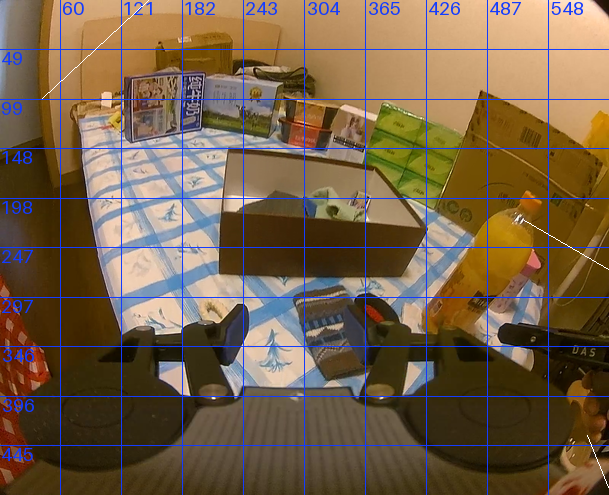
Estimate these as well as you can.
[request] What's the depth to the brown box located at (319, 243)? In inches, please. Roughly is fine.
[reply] Roughly 17 in
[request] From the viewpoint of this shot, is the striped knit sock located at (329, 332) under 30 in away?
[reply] Yes
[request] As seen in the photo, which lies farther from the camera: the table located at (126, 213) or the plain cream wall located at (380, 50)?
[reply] The plain cream wall
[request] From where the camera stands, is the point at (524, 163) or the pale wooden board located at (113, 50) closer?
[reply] The point at (524, 163)
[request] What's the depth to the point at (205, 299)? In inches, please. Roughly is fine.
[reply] Roughly 15 in
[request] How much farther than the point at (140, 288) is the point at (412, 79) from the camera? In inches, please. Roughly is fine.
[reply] Roughly 31 in
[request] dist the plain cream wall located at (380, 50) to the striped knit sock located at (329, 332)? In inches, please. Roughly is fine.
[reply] Roughly 58 in
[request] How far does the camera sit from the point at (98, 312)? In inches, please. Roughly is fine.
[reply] Roughly 33 in
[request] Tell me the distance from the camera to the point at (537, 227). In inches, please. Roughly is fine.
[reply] Roughly 22 in
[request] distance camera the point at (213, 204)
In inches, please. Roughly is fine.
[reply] Roughly 23 in
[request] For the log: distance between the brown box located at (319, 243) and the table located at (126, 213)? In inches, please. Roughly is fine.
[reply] Roughly 16 in
